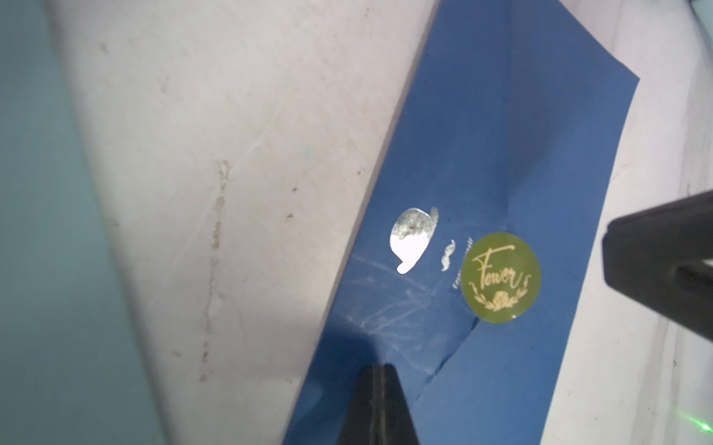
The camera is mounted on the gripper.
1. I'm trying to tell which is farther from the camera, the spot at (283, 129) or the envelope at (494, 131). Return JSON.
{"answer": "envelope at (494, 131)"}
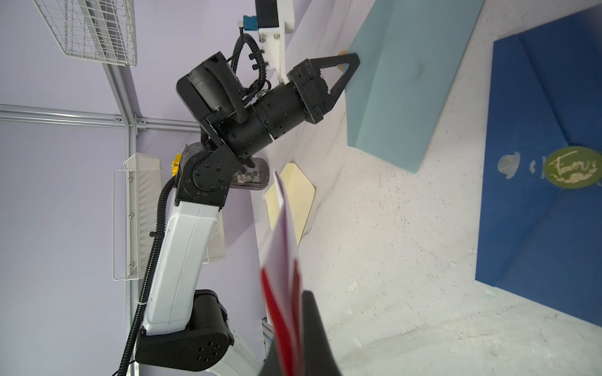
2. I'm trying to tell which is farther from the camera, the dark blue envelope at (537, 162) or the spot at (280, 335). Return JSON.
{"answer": "dark blue envelope at (537, 162)"}
